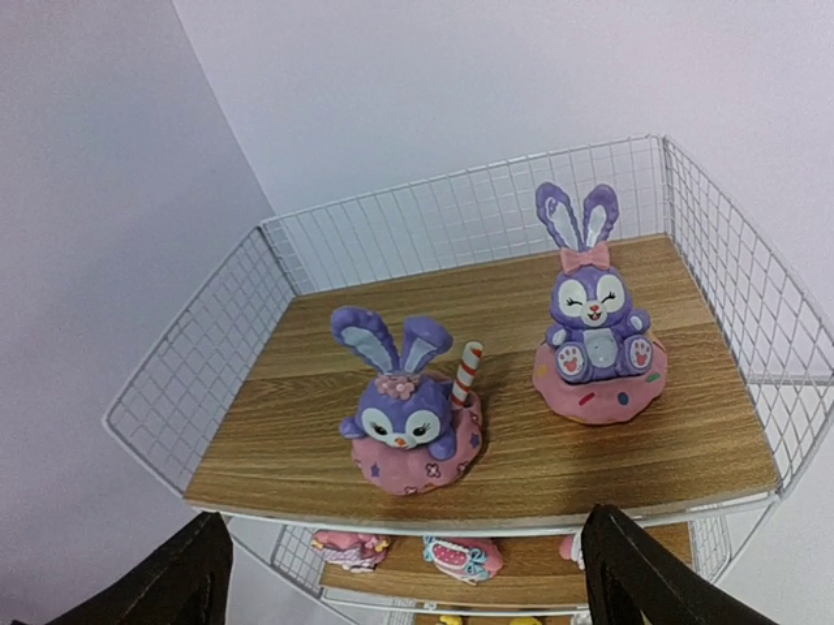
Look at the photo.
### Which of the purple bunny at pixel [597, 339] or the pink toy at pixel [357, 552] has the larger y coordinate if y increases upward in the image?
The purple bunny.

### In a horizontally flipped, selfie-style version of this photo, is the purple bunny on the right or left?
Left.

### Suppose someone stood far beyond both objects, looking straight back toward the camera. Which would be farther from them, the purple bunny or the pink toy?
The purple bunny.

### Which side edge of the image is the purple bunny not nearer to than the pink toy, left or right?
Left.

